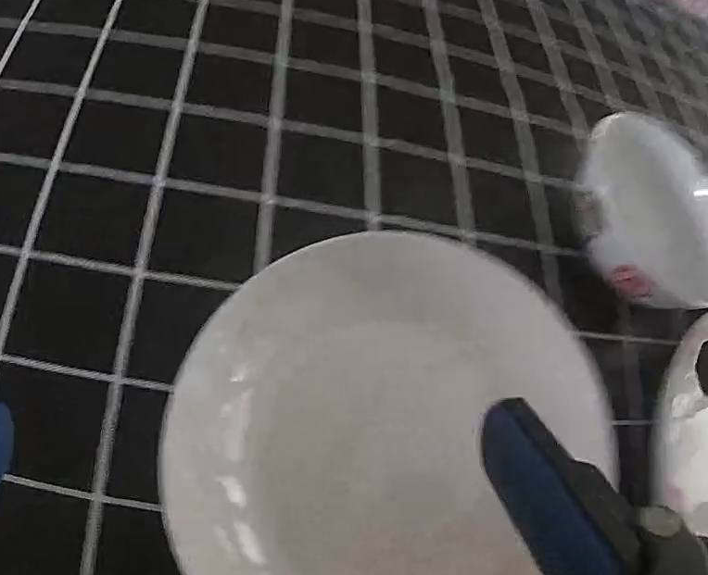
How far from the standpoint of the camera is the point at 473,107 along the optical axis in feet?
1.088

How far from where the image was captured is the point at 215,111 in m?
0.271

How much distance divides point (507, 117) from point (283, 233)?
0.576 feet

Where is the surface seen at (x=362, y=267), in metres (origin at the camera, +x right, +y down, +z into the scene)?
(0.004, -0.008, 0.222)

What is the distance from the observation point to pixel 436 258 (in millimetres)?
230

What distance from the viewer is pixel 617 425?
0.888 feet

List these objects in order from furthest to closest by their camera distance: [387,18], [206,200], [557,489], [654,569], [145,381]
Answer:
1. [387,18]
2. [206,200]
3. [145,381]
4. [557,489]
5. [654,569]

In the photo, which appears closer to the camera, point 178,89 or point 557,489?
point 557,489

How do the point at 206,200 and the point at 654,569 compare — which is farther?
the point at 206,200

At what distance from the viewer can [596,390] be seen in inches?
9.12

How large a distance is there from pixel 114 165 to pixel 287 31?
14.0 centimetres

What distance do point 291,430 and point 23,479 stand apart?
103 millimetres

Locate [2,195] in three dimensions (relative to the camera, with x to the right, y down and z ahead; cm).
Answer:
(-15.7, -4.0, 21.7)

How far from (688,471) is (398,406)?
18.6 cm

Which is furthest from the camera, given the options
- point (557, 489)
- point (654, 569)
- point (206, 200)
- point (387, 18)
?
point (387, 18)

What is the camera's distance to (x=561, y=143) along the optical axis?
13.59 inches

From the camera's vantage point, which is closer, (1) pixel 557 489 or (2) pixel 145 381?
(1) pixel 557 489

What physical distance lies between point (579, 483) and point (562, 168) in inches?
11.16

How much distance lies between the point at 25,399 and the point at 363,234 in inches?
5.78

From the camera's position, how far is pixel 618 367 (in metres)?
0.286

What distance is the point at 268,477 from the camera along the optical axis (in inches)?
7.64

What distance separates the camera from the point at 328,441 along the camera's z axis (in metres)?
0.208

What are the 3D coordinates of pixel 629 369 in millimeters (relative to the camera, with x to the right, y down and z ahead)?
(155, 48, 288)
